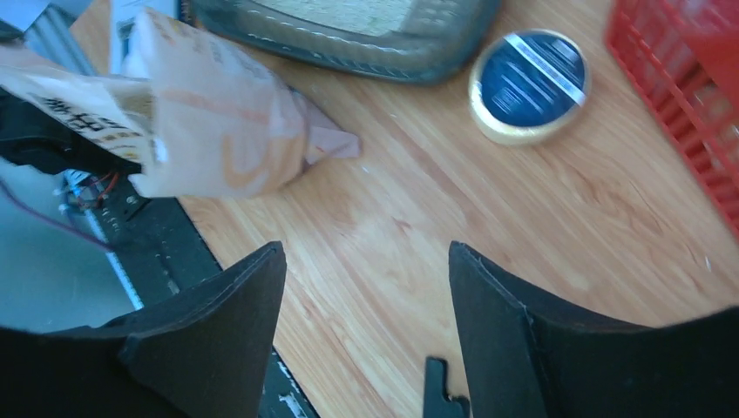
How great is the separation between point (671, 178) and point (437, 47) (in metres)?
0.246

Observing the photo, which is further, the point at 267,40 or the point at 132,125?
the point at 267,40

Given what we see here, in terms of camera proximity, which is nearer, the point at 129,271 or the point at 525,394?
the point at 525,394

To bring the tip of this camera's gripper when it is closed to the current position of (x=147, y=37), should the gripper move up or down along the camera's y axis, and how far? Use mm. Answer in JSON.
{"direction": "up", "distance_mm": 126}

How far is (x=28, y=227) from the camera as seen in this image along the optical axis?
21.89 inches

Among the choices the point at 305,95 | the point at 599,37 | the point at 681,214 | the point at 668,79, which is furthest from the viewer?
the point at 305,95

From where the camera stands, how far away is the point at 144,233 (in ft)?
1.618

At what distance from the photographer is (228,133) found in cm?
28.5

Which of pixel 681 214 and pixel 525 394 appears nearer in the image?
pixel 525 394

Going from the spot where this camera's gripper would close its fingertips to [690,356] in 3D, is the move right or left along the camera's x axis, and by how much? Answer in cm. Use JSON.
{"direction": "right", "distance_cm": 4.1}

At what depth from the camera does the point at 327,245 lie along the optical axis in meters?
0.424

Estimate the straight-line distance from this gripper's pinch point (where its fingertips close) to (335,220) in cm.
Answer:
27.7

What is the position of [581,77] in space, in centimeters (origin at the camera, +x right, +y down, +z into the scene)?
(19.5, -11.6, 33.4)

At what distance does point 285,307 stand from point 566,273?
29.8 centimetres

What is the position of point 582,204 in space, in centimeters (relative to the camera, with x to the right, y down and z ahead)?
(20.8, -0.3, 35.7)

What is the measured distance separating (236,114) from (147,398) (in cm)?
25.8

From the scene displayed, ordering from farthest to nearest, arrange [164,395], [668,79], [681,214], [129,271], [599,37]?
[129,271] > [599,37] > [681,214] > [668,79] > [164,395]

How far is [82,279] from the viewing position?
0.513 metres

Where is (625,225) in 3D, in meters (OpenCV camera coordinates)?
(0.241, 0.017, 0.345)

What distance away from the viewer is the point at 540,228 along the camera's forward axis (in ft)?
1.196

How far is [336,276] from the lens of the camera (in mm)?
417

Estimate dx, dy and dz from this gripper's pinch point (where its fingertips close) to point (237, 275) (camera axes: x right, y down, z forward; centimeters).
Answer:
(-3.0, 0.1, -4.4)

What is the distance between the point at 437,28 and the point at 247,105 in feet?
0.605

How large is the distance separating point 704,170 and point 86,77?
0.457 m

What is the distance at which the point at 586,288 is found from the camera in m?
0.347

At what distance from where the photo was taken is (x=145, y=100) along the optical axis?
0.233 meters

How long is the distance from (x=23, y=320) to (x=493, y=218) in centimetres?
65.9
